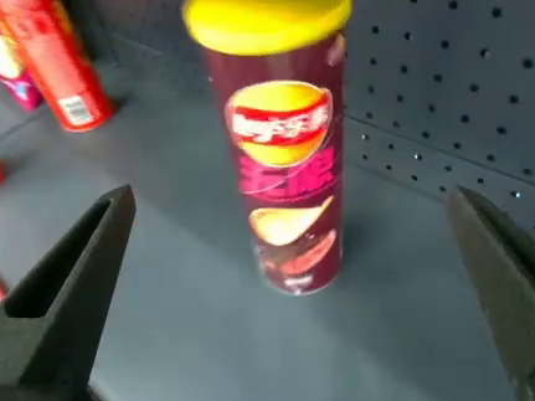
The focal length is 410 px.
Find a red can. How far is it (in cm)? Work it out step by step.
Pixel: (30, 15)
Endpoints: (26, 66), (77, 41)
Size in the image = sqrt((77 - 26)^2 + (66 - 41)^2) = 57 px
True size ≈ 5.8 cm
Depth = focal length * true size / size in the image = 410 * 5.8 / 57 = 41.7 cm
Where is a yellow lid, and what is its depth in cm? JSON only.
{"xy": [242, 21], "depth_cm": 15.8}
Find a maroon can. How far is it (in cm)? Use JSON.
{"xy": [278, 87], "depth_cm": 16.7}
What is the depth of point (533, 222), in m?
0.303
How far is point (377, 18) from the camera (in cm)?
28.0
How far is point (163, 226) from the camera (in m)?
0.374
